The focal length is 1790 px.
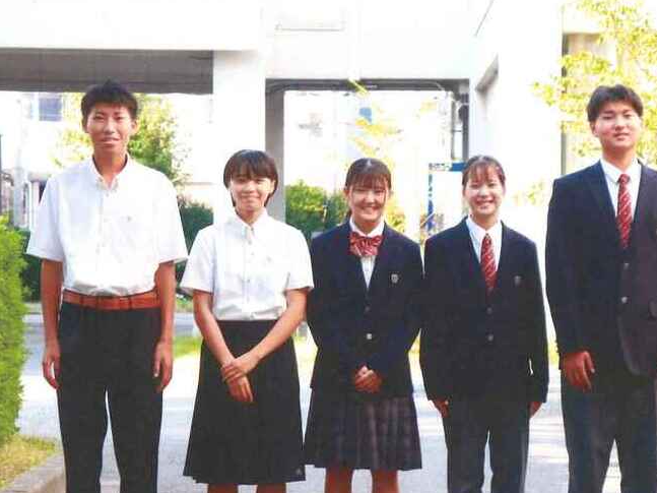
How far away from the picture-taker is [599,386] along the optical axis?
7509 millimetres

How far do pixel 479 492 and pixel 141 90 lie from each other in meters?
29.7

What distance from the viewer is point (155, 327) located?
7374 mm

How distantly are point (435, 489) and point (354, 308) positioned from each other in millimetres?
4100

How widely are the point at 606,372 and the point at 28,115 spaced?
224 feet

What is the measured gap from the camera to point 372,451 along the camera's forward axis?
7493 mm

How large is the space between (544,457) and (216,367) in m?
6.16

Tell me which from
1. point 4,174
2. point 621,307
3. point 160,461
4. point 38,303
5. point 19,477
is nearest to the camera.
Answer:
point 621,307

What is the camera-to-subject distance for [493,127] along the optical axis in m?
29.0

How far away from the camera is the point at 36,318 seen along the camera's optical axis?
37472 mm

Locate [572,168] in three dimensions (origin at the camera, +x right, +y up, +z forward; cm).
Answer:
(341, 109, 2497)

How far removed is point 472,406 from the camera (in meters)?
7.64

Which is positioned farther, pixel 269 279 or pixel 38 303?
pixel 38 303

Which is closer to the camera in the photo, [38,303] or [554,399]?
[554,399]

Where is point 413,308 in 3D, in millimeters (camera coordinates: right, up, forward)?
(366, -266, 7676)

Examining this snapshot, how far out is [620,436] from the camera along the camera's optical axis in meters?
7.60

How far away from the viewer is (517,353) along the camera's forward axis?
298 inches

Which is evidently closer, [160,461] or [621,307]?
[621,307]

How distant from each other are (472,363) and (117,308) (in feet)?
4.95

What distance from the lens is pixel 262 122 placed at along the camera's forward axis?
2952cm

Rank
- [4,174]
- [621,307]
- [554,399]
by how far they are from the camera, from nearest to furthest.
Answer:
1. [621,307]
2. [554,399]
3. [4,174]

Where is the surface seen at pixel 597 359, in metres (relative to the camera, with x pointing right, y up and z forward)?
(1.13, -0.47, 7.46)

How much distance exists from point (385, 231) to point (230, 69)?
21.8 metres
